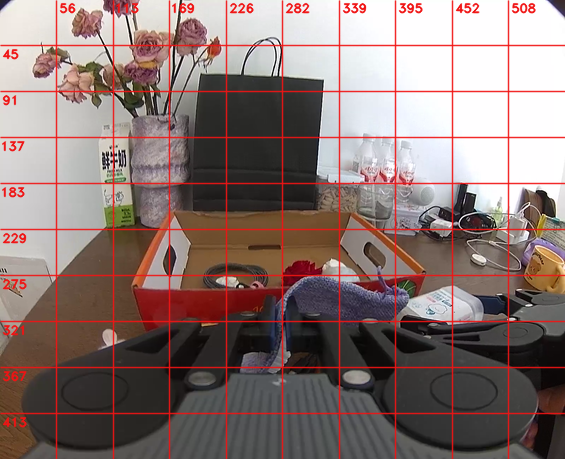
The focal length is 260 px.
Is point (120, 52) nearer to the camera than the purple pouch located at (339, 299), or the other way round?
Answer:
The purple pouch located at (339, 299).
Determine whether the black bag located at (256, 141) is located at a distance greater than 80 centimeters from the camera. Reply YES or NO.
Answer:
NO.
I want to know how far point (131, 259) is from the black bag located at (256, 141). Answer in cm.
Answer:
Approx. 32.4 centimeters.
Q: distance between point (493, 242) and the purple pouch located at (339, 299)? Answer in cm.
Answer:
Approx. 74.6 centimeters.
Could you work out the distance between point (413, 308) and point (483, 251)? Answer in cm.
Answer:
Approx. 51.9 centimeters.
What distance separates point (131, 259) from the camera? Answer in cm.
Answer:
Approx. 40.6 centimeters.
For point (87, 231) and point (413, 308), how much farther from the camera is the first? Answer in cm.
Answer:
Approx. 38.3 centimeters.
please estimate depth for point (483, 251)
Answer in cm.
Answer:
Approx. 54.3 centimeters.
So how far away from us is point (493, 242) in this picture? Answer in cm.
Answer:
Approx. 59.7 centimeters.
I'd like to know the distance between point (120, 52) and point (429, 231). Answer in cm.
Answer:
Approx. 92.8 centimeters.
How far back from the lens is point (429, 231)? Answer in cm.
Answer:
Approx. 62.3 centimeters.
